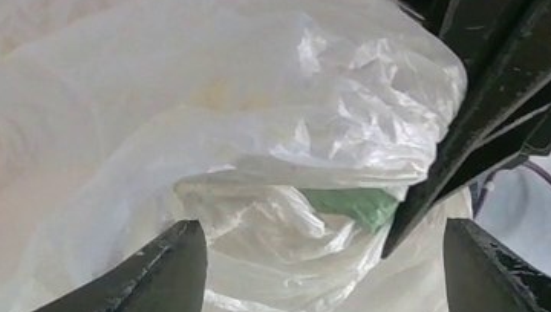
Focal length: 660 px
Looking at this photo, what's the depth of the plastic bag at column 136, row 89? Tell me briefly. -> 17.4 centimeters from the camera.
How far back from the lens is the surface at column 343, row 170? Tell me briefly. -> Looks like 15.9 centimeters.
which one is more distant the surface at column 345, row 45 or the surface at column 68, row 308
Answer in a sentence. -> The more distant is the surface at column 345, row 45.
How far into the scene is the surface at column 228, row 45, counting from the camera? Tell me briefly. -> About 16.7 centimeters from the camera.
